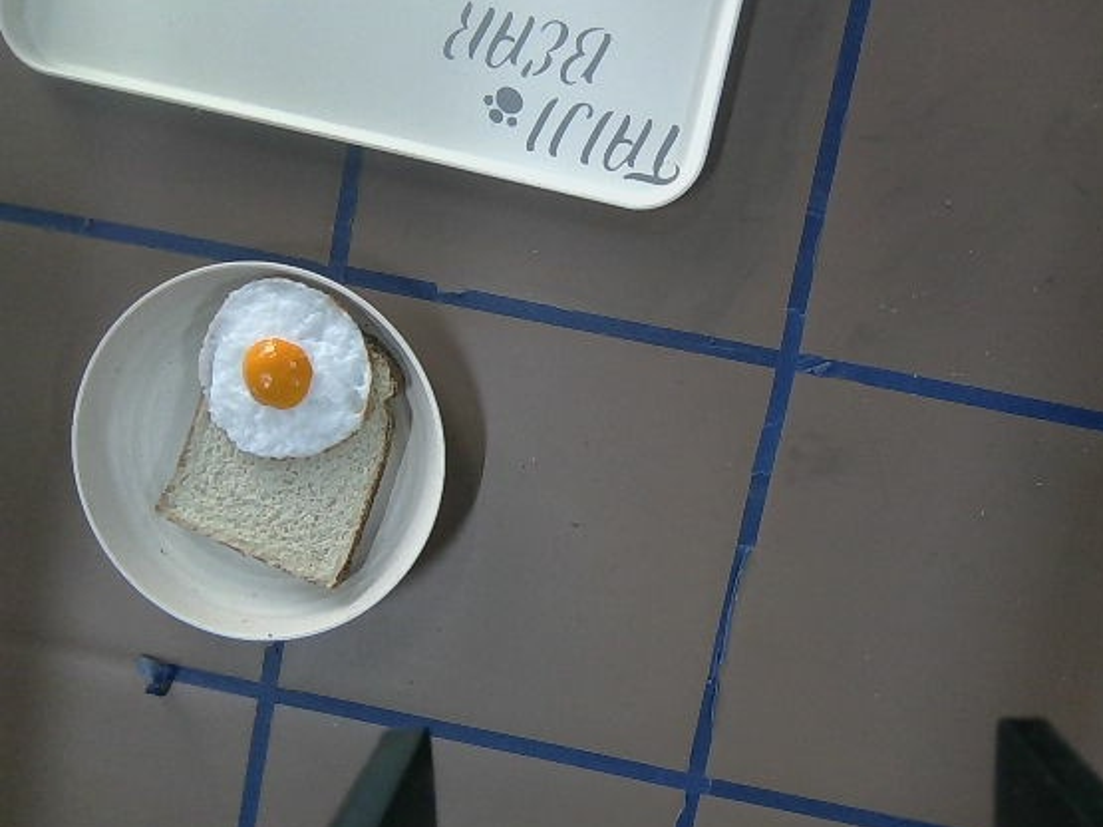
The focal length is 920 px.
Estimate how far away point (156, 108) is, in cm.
48.6
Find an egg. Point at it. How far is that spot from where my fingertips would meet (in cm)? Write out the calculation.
Where the fingertips would meet: at (710, 748), depth: about 16.0 cm
Egg: at (285, 364), depth: about 46.1 cm
Ahead = object depth - fingertip depth = 46.1 - 16.0 = 30.1 cm
Right of the fingertips: about -19.3 cm
Down from the fingertips: about -7.9 cm
Straight-line distance = sqrt(ahead^2 + right^2 + down^2) = sqrt(30.1^2 + (-19.3)^2 + (-7.9)^2) = 36.6 cm
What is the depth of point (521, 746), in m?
0.511
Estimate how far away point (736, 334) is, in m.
0.482
